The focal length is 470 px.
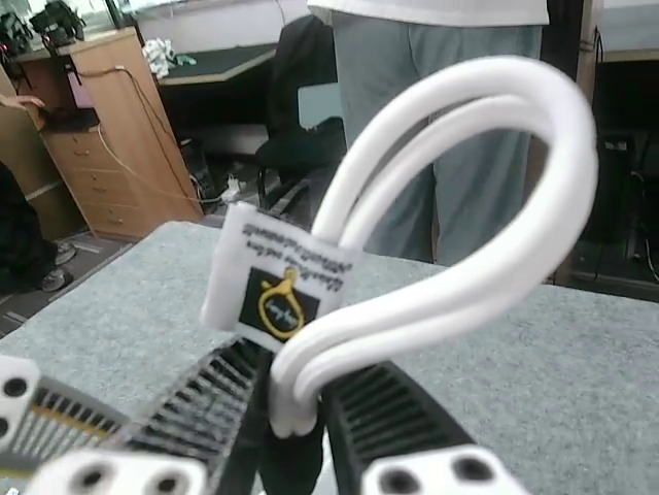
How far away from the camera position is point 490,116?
9.1cm

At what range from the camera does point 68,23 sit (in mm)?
1633

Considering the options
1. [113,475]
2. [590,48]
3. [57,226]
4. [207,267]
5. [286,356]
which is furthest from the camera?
[57,226]

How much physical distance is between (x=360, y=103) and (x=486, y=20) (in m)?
0.262

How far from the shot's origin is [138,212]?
6.465 ft

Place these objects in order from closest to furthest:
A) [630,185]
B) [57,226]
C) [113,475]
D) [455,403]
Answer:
1. [113,475]
2. [455,403]
3. [630,185]
4. [57,226]

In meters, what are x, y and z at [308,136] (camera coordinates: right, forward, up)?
(-0.056, 1.795, 0.406)

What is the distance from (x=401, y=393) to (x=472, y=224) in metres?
0.950

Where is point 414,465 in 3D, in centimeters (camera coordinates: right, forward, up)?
(1.5, 7.6, -3.6)

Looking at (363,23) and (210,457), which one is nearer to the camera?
(210,457)

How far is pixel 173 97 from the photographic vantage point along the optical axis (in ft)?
7.368

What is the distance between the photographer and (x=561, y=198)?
0.078 metres

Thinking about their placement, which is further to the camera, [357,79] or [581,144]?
[357,79]

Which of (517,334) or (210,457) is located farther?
(517,334)

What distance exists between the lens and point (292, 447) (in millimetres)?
114

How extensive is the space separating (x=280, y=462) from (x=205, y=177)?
2209 mm

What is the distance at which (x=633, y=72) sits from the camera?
1.118 metres

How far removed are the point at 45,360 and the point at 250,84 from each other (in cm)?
172.5

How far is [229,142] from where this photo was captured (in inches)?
90.25

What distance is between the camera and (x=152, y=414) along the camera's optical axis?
8.9cm

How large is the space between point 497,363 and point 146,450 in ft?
1.364

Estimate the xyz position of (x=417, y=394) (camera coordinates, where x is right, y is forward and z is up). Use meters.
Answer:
(0.019, 0.095, -0.031)

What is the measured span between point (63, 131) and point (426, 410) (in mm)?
2116
